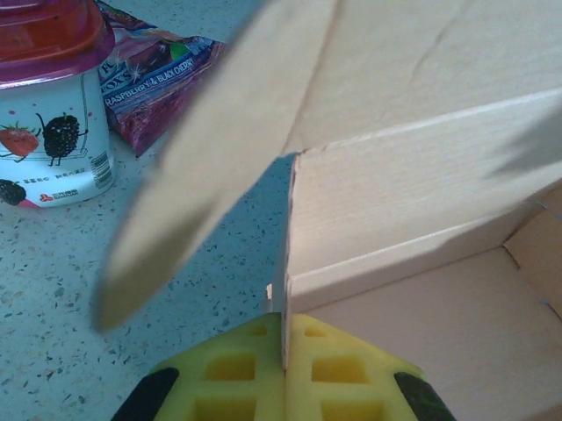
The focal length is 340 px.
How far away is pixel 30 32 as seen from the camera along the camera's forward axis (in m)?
0.124

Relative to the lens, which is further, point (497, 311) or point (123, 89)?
point (123, 89)

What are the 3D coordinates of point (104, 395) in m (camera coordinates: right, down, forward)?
(-0.078, 0.082, 0.150)

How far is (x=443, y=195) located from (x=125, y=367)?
15.5 cm

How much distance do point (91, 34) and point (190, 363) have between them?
5.44 inches

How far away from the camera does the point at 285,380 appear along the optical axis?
0.200 ft

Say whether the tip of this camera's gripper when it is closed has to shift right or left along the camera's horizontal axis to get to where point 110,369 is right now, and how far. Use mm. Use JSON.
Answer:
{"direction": "left", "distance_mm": 80}

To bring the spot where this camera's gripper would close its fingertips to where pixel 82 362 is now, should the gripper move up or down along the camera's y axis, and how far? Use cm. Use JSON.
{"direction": "down", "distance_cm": 3.6}

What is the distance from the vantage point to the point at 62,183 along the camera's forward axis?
0.603 ft

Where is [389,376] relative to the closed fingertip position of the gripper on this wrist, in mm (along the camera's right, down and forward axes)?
(18, -4, -32)

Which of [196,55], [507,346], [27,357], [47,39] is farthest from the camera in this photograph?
[196,55]

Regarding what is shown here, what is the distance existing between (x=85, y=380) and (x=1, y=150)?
11.1 cm

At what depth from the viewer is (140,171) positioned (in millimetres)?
226

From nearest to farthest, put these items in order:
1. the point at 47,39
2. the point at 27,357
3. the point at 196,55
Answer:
the point at 47,39 < the point at 27,357 < the point at 196,55

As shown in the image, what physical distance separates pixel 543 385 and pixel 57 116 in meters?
0.265

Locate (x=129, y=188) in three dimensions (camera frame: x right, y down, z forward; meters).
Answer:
(-0.097, -0.014, 0.217)

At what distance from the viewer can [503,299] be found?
19.6cm

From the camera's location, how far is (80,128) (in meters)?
0.163

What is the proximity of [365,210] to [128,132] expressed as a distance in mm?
181

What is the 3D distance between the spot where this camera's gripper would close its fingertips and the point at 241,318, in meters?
0.091

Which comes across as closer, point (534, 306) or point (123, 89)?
point (534, 306)

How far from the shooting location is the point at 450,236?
16.3cm

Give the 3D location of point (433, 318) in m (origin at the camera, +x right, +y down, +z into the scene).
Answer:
(0.085, 0.061, 0.189)

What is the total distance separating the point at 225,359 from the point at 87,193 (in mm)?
170

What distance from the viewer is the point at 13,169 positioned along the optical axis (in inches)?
6.49

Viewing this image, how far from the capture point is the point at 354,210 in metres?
0.101
